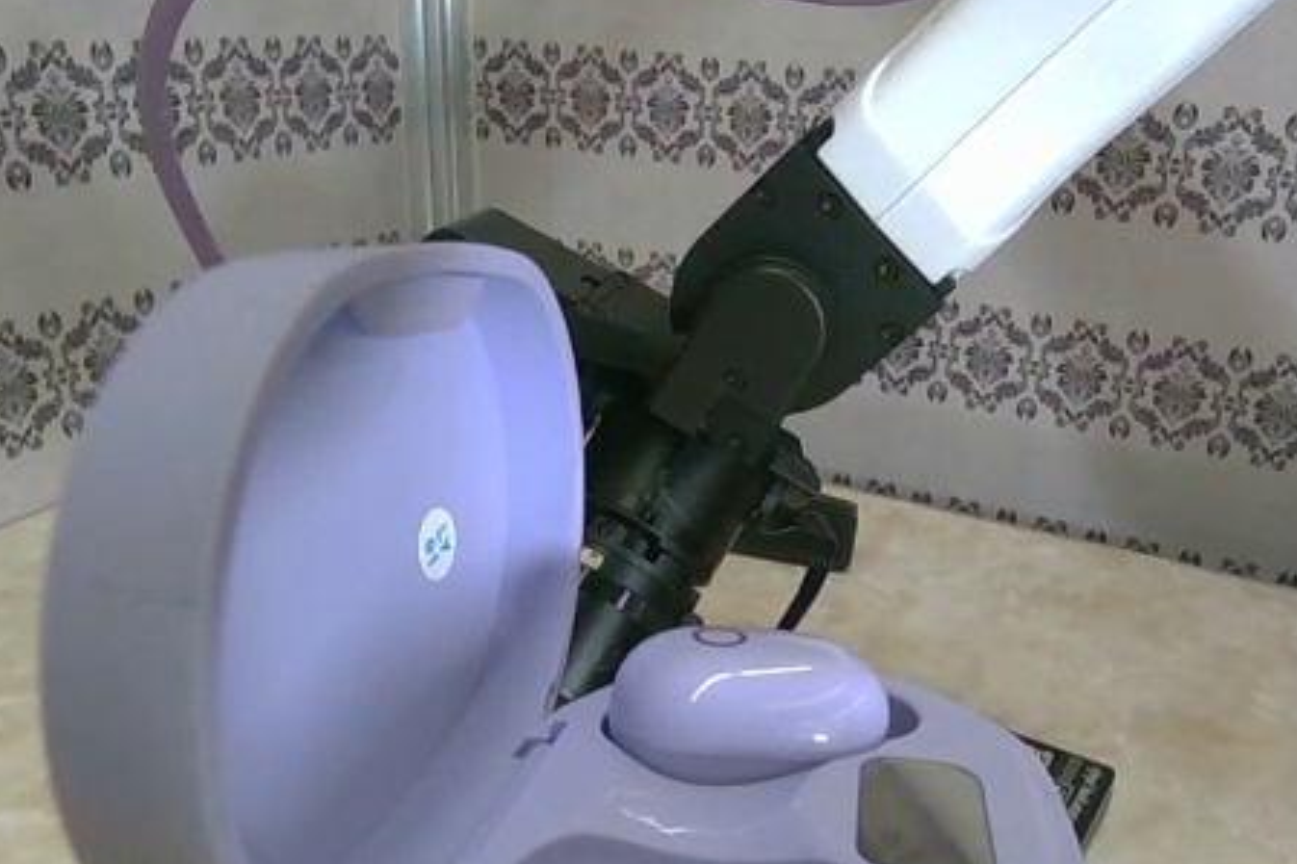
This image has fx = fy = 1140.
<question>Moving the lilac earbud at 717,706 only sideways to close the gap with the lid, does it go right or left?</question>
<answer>Left</answer>
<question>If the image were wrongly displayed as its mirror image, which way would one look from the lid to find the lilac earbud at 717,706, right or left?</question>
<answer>Left</answer>
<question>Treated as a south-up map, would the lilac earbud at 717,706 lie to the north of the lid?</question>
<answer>Yes</answer>
